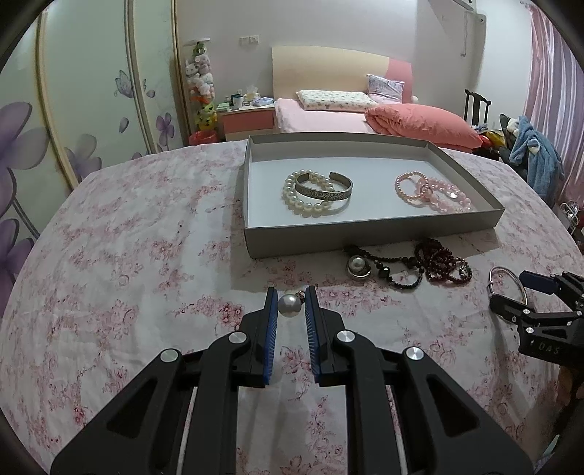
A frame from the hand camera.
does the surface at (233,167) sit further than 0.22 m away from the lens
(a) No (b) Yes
b
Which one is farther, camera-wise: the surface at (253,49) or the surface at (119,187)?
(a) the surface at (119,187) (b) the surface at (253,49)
b
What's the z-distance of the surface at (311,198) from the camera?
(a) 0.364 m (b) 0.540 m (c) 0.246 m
c
